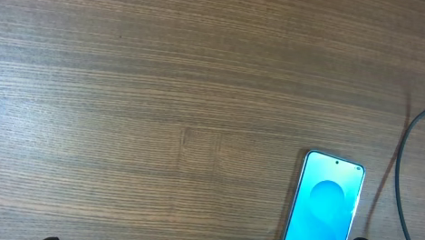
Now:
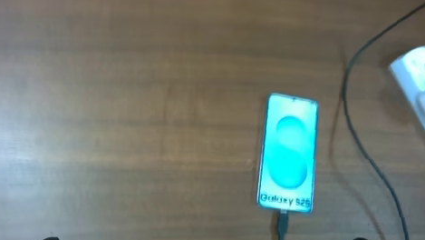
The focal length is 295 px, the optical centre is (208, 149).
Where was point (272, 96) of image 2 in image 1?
[312, 153]
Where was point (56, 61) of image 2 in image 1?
[46, 78]
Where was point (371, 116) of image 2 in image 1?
[424, 186]
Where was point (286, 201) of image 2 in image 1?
out of view
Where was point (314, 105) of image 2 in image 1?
[361, 171]
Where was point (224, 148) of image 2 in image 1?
[243, 211]
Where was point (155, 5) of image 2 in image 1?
[182, 9]
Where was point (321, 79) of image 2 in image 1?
[375, 133]
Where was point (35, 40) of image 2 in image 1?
[20, 45]
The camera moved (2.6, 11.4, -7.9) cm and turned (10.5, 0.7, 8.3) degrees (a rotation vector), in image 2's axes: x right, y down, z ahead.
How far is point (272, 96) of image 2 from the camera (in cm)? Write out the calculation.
Match in image 1: (312, 153)
Lens distortion: small
Without the rotation = (312, 153) rotated by (-10.5, -0.7, -8.3) degrees = (313, 192)
Parallax in y = 192 − 96 = 96 px
Pixels from centre = 192 − 149 = 43 px
Depth = (focal length × move down − pixels from centre × move ahead) / parallax = (295 × 11.4 − 43 × (-7.9)) / 96 = (3363 − (-339.7)) / 96 = 3702.7 / 96 = 38.6 cm
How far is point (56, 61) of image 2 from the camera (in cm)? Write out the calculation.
Match in image 1: (46, 78)
Lens distortion: small
Without the rotation = (46, 78) rotated by (-10.5, -0.7, -8.3) degrees = (40, 157)
Parallax in y = 157 − 61 = 96 px
Pixels from centre = 157 − 149 = 8 px
Depth = (focal length × move down − pixels from centre × move ahead) / parallax = (295 × 11.4 − 8 × (-7.9)) / 96 = (3363 − (-63.2)) / 96 = 3426.2 / 96 = 35.7 cm
